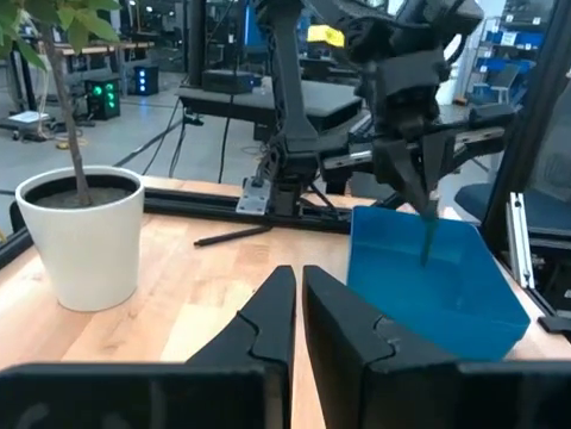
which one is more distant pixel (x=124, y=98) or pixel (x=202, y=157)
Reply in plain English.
pixel (x=124, y=98)
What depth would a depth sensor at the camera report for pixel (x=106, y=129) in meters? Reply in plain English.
About 4.19 metres.
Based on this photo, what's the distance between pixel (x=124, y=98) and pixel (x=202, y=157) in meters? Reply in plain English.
Straight line: 2.94 metres.
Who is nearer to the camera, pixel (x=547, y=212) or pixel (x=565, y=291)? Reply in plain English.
The closer one is pixel (x=565, y=291).
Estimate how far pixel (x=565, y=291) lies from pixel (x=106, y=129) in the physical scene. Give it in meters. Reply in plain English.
About 4.42 metres, straight-line.
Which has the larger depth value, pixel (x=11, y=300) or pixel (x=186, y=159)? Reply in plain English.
The farther one is pixel (x=186, y=159).
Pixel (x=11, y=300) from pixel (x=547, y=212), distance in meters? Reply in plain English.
roughly 1.93 metres
